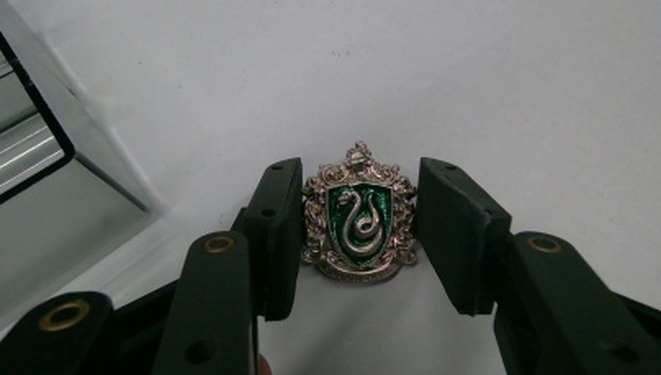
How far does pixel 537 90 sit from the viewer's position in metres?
0.130

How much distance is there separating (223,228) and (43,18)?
132 mm

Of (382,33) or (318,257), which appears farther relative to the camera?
(382,33)

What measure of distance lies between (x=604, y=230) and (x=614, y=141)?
0.034m

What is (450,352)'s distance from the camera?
9.5cm

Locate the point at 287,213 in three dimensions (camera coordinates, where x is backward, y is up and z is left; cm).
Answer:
(-7.7, -0.6, 0.9)

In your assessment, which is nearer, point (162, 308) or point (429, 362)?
point (162, 308)

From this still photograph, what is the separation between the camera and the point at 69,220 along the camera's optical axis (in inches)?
3.92

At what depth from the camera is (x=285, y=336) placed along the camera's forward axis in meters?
0.098

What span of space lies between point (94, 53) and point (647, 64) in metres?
0.219

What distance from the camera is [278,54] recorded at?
0.141 metres

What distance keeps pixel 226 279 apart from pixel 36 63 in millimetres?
106

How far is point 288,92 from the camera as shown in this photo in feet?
0.436

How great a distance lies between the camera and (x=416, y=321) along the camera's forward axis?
99 millimetres

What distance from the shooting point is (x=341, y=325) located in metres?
0.099

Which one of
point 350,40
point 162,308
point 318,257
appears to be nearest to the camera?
point 162,308

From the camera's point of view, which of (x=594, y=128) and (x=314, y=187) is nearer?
(x=314, y=187)

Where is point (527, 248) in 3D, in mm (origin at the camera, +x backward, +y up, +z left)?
(-67, -12, -38)

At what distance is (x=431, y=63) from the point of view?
0.137 meters

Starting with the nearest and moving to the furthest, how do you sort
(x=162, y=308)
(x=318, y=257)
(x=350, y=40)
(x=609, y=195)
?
(x=162, y=308)
(x=318, y=257)
(x=609, y=195)
(x=350, y=40)

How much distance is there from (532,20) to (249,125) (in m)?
0.124

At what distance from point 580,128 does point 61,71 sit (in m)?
0.197

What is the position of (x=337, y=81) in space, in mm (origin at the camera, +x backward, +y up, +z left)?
(-134, 40, -3)
